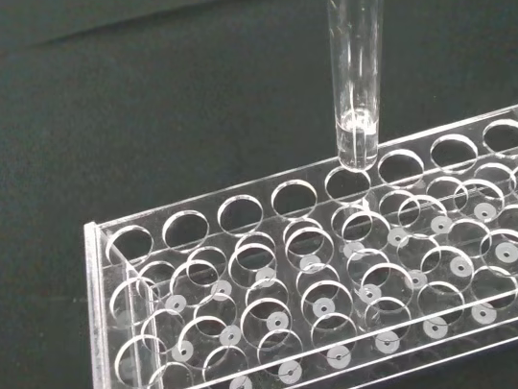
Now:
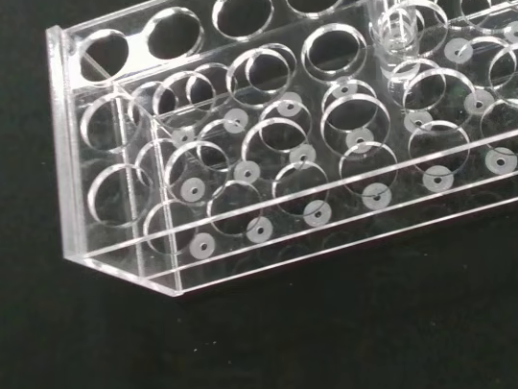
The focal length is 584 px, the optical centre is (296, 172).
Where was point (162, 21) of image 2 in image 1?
[177, 220]
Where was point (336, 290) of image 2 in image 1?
out of view
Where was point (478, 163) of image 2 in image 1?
[417, 329]
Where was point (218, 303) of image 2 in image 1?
out of view
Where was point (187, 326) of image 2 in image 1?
out of view
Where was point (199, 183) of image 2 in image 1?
[188, 346]
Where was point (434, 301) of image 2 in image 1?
out of view
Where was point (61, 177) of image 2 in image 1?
[94, 346]
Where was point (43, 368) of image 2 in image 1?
out of view
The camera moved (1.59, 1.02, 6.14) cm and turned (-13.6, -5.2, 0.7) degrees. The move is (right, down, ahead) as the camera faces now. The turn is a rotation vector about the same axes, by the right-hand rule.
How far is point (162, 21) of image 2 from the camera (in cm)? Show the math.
In image 1: (177, 220)
Lens distortion: small
With the camera's turn undone = (177, 220) rotated by (13.6, 5.2, -0.7) degrees = (231, 82)
Parallax in x = 231 − 162 = 69 px
Pixels from centre = 231 − 296 = -65 px
Depth = (focal length × move right − pixels from centre × move ahead) / parallax = (584 × 1.59 − (-65) × 6.14) / 69 = (928.56 − (-399.1)) / 69 = 1327.66 / 69 = 19.2 cm
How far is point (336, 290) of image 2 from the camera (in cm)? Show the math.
In image 1: out of view, so can't triangulate
Depth ≈ 22.3 cm
